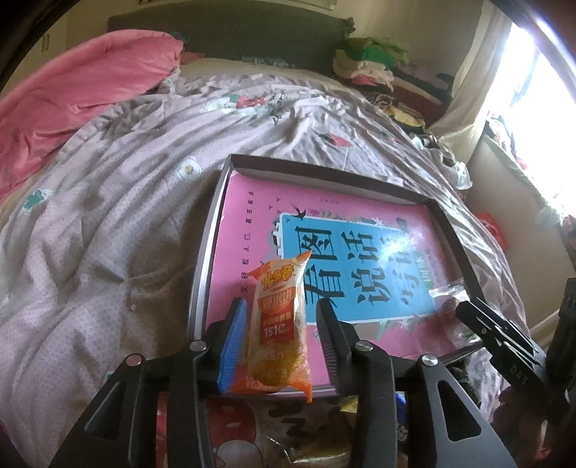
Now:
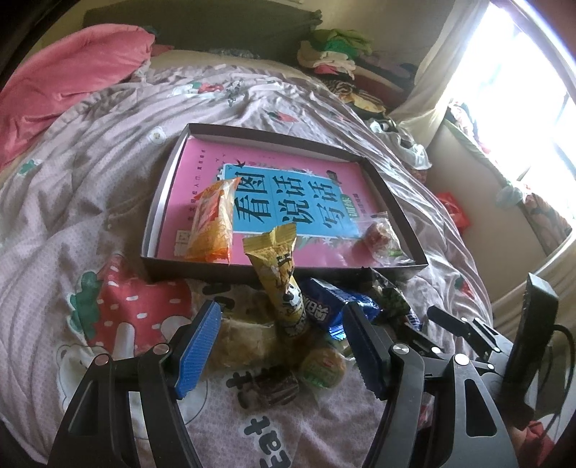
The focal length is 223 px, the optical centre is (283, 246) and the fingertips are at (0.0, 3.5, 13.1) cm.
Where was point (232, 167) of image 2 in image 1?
[290, 219]
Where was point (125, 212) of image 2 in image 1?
[153, 292]
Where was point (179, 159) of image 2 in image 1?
[221, 207]
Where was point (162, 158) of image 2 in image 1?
[198, 205]
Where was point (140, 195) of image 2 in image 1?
[171, 266]
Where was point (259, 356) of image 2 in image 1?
out of view
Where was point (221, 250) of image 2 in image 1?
[301, 373]
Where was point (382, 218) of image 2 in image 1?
[459, 287]
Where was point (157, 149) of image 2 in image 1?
[190, 189]
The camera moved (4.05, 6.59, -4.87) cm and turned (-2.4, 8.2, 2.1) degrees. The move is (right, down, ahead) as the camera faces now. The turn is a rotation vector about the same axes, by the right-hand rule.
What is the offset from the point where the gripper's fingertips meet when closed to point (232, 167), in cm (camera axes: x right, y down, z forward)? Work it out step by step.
In image 1: (290, 219)
Lens distortion: too large to triangulate
Estimated depth ≈ 27.1 cm
Right of the camera ≈ -6.7 cm
Down from the camera ≈ -10.2 cm
From the fingertips = (right, down, depth) − fingertips = (-6.7, -10.2, 27.1) − (0.0, 3.5, 13.1) = (-6.7, -13.7, 14.0) cm
Is that point where the fingertips would close? no
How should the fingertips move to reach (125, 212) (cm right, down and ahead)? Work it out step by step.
In image 1: (153, 292)
Lens distortion: too large to triangulate
Estimated depth ≈ 18.0 cm
Right of the camera ≈ -15.8 cm
Down from the camera ≈ -3.4 cm
From the fingertips = (right, down, depth) − fingertips = (-15.8, -3.4, 18.0) − (0.0, 3.5, 13.1) = (-15.8, -6.9, 4.9) cm
Is that point where the fingertips would close? no
